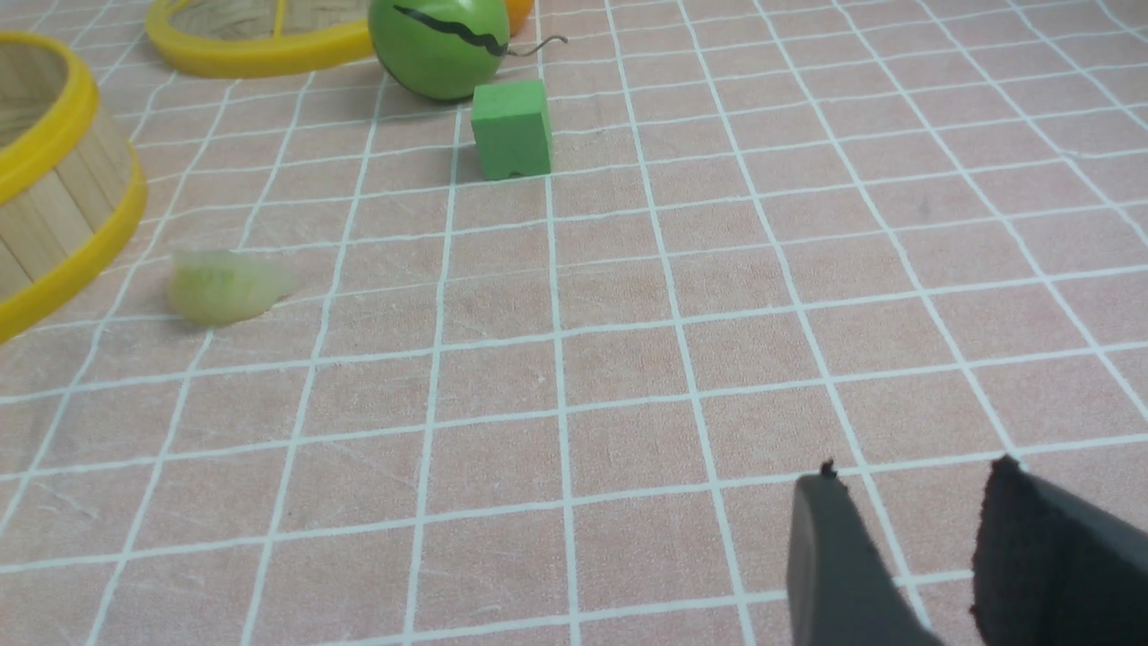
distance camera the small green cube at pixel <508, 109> Roughly 402 millimeters.
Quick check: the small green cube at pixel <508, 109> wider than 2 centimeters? yes
